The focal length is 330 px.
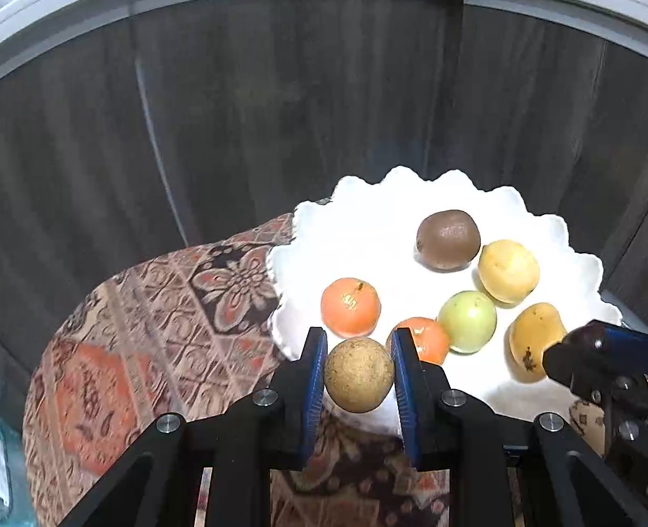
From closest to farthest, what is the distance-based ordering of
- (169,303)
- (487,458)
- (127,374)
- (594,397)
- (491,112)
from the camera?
(487,458)
(594,397)
(127,374)
(169,303)
(491,112)

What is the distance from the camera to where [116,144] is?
0.30 meters

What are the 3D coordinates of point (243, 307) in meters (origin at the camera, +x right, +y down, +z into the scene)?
(-0.073, 0.040, 0.285)

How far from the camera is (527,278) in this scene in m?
0.23

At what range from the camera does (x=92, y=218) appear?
0.33 meters

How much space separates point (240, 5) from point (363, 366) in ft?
1.21

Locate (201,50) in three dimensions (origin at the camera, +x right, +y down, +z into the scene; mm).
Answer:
(-141, -228, 281)

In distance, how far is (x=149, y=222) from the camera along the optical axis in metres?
0.38

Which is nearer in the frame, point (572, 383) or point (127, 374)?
point (572, 383)

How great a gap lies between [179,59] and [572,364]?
1.348ft

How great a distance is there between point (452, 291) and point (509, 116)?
0.28m

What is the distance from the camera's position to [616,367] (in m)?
0.08

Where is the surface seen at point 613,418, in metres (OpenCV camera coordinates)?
(0.091, 0.052, 0.064)

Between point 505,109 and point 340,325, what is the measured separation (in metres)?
0.38

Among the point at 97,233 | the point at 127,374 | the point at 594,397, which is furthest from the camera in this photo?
the point at 97,233

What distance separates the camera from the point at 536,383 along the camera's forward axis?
0.648ft

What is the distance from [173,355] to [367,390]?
0.690 ft

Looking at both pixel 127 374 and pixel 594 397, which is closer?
pixel 594 397

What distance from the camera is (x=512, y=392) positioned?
0.669ft

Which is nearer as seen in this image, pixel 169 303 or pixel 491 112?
pixel 169 303

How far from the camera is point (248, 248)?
33.9 cm

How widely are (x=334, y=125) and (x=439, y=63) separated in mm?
214

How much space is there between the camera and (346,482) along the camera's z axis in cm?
17.8
